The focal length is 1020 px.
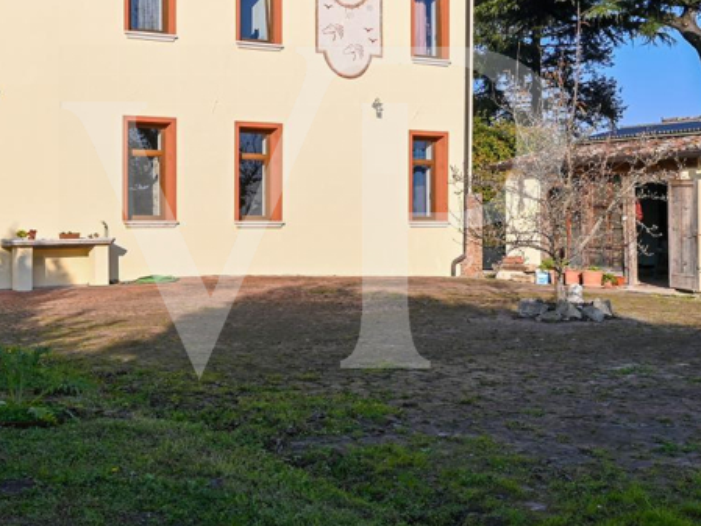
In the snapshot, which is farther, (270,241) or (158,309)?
(270,241)

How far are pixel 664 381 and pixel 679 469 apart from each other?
287 centimetres

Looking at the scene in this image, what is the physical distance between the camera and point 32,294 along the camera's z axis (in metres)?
15.5

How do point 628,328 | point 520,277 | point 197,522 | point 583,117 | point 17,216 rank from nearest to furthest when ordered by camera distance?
1. point 197,522
2. point 628,328
3. point 17,216
4. point 520,277
5. point 583,117

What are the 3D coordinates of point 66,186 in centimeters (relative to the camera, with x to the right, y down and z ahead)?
(-470, -127, 1670)

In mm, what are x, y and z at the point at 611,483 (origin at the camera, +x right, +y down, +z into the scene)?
(1241, 1045, 4996)

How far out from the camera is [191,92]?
1781cm

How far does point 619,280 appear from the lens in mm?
18599

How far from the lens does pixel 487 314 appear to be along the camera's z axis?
43.5 ft

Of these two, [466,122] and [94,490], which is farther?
[466,122]

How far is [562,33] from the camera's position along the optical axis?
87.9 feet

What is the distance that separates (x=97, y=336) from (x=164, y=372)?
8.59 ft

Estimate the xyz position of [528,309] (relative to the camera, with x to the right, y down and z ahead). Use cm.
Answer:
(220, 57, 1285)

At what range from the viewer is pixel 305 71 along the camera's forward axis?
19.0 m

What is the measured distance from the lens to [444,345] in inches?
401

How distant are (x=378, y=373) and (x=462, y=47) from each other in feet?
45.2

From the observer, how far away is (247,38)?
61.4 feet

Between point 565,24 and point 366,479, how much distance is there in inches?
923

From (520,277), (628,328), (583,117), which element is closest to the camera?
(628,328)

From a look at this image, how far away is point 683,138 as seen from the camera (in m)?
18.8

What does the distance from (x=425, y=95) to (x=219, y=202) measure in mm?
4894

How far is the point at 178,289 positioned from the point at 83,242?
6.22ft

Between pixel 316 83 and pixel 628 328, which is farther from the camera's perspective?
pixel 316 83
